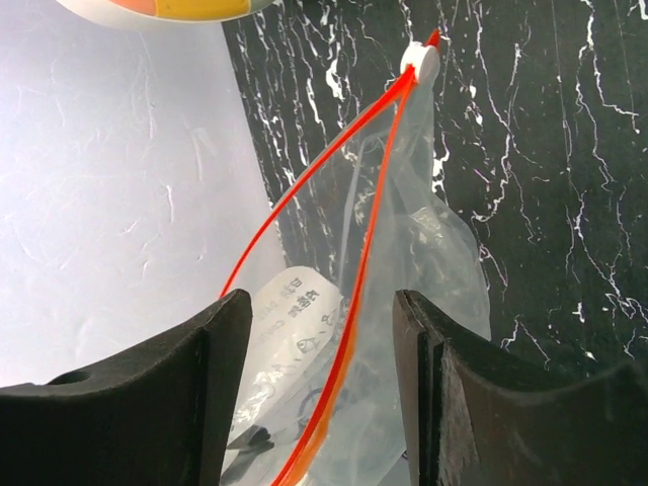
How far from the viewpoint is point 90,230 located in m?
0.627

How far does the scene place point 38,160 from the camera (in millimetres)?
590

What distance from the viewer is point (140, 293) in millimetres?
668

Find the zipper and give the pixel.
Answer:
(360, 273)

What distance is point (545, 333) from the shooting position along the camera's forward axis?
344mm

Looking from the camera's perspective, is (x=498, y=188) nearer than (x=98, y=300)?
Yes

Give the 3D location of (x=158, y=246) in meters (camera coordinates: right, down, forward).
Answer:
(-0.250, 0.006, 0.676)

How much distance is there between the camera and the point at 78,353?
0.632m

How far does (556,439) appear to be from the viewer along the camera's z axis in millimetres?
46

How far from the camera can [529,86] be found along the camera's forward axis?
0.294 m

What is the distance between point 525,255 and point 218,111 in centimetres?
53.8

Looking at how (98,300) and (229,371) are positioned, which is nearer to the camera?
(229,371)

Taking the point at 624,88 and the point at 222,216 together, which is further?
the point at 222,216

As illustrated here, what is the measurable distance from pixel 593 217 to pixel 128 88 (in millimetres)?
614

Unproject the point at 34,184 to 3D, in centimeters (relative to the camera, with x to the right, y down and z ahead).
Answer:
(-37.8, -7.6, 58.9)

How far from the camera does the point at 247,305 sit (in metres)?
0.142

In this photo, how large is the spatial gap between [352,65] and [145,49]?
36.5 centimetres

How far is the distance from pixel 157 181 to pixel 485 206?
1.626 feet
